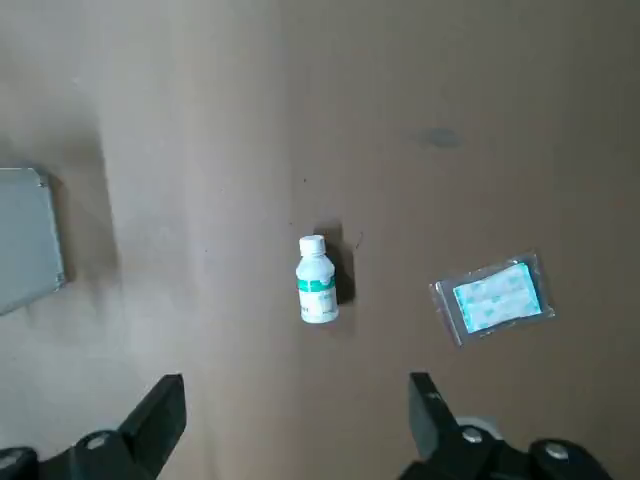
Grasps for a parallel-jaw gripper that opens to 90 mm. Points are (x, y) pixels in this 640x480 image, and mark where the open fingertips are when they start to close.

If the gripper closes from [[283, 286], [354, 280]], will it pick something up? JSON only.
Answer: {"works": true}

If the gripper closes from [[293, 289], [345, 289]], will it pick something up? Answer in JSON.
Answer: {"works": true}

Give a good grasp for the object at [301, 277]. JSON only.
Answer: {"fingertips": [[291, 276], [343, 272]]}

